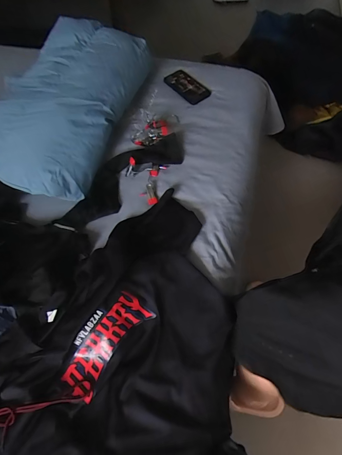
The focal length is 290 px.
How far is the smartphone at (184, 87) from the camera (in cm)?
97.7
